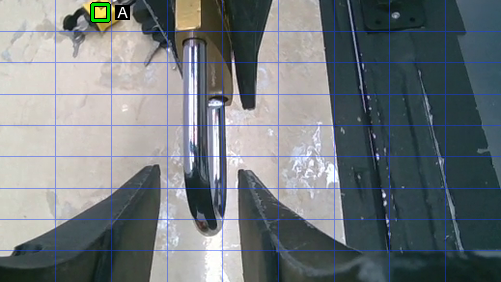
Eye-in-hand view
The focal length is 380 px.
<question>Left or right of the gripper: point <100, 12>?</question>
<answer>Left.</answer>
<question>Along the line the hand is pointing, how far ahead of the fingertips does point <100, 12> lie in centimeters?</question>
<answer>37.0 cm.</answer>
